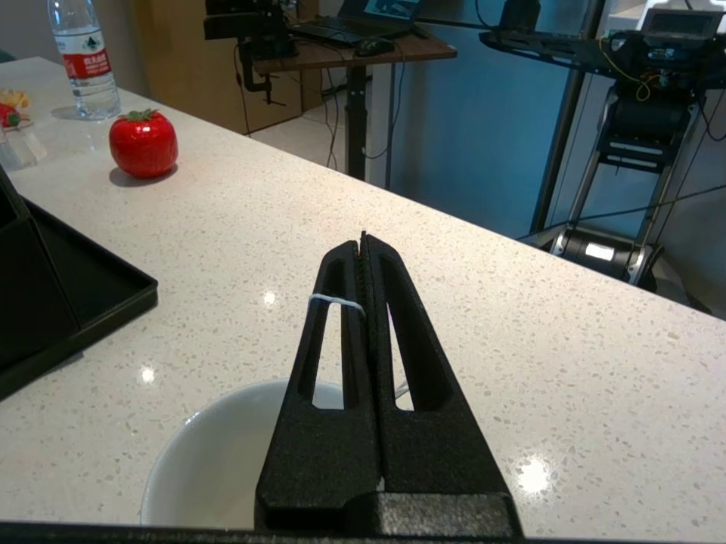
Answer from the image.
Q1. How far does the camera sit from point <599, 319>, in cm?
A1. 36 centimetres.

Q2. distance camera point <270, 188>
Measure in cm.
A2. 53 centimetres.

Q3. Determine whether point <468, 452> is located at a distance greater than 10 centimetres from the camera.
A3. No.

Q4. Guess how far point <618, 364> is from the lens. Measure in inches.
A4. 13 inches.

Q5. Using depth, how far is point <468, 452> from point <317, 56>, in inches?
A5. 50 inches.

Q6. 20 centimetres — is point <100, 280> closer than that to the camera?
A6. No.

